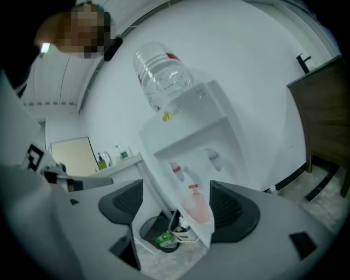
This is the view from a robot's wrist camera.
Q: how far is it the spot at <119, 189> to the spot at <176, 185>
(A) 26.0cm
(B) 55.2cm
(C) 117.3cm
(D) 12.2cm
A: (A)
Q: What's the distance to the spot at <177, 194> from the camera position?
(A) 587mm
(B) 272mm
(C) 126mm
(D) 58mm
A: (B)
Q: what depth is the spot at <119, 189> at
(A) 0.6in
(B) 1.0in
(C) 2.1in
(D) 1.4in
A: (C)
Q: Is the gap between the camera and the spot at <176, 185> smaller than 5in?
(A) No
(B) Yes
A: (A)
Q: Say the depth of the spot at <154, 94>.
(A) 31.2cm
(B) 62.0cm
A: (A)
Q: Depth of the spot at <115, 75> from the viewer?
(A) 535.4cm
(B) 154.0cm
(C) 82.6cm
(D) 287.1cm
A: (C)
